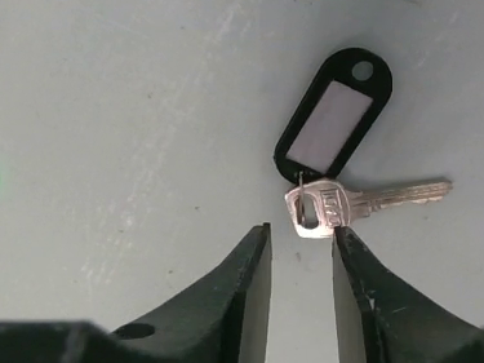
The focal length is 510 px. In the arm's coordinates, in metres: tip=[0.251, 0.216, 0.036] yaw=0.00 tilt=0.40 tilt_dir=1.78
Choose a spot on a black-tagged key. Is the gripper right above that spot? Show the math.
Black-tagged key: at (349, 91)
Where the gripper would land: (307, 198)
Offset right in the picture ≈ 0.012 m
Offset up in the picture ≈ 0.037 m
Picture right, in the arm's axes = (cos(yaw), sin(yaw)) = (cos(0.00), sin(0.00)) = (1.000, 0.000)
Picture up, in the arm's axes = (-sin(yaw), cos(yaw)) = (0.000, 1.000)
Move = offset right × picture right + offset up × picture up = 0.012 × (1.000, 0.000) + 0.037 × (0.000, 1.000) = (0.012, 0.037) m
Target = tip + move = (0.251, 0.216) + (0.012, 0.037) = (0.263, 0.253) m
Length of the move = √(0.012² + 0.037²) = 0.039 m
Lined up (within 0.02 m)? 0.039 ≥ 0.02, so no
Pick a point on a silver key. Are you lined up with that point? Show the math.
Silver key: at (338, 206)
Where the gripper would land: (307, 198)
Offset right in the picture ≈ 0.010 m
Offset up in the picture ≈ -0.003 m
Picture right, in the arm's axes = (cos(yaw), sin(yaw)) = (cos(0.00), sin(0.00)) = (1.000, 0.000)
Picture up, in the arm's axes = (-sin(yaw), cos(yaw)) = (0.000, 1.000)
Move = offset right × picture right + offset up × picture up = 0.010 × (1.000, 0.000) + (-0.003) × (0.000, 1.000) = (0.010, -0.003) m
Target = tip + move = (0.251, 0.216) + (0.010, -0.003) = (0.261, 0.213) m
Length of the move = √(0.010² + (-0.003)²) = 0.010 m
Lined up (within 0.02 m)? 0.010 < 0.02, so yes
